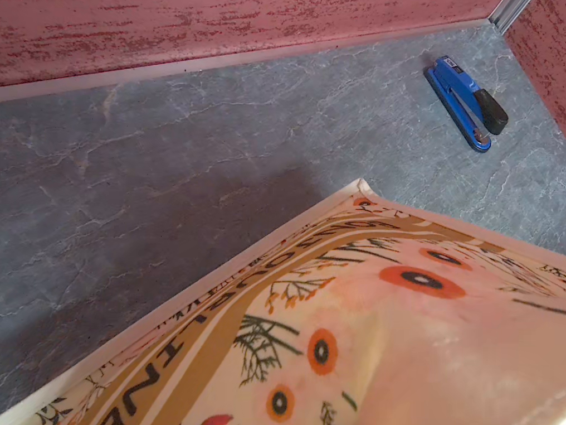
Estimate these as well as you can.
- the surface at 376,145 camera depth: 0.519 m
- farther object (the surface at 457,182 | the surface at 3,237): The surface at 457,182
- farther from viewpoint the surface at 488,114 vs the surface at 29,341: The surface at 488,114
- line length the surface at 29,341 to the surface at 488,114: 0.592 m
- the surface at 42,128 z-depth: 0.442 m
